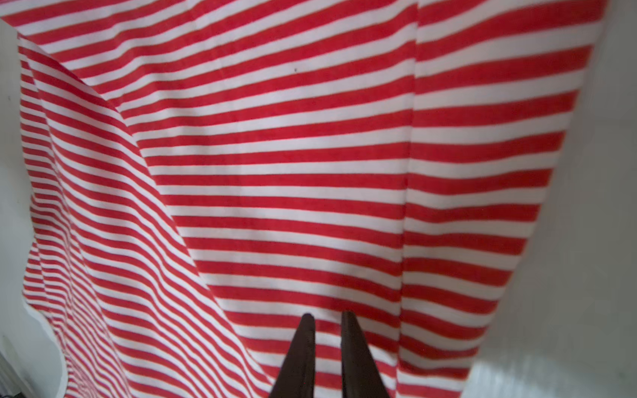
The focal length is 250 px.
[request] Range to pixel [431, 392] (cm)? Round it. Format: JSON
[reply] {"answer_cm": 10}
[request] Range to pixel [568, 127] (cm)? Round it. Format: JSON
[reply] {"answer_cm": 7}
[request] Range to pixel [400, 380] (cm)? Round it. Format: JSON
[reply] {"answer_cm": 10}
[request] Range to pixel [385, 283] (cm)? Round it. Format: JSON
[reply] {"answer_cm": 10}
[request] Range to pixel [492, 237] (cm)? Round it. Format: JSON
[reply] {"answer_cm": 8}
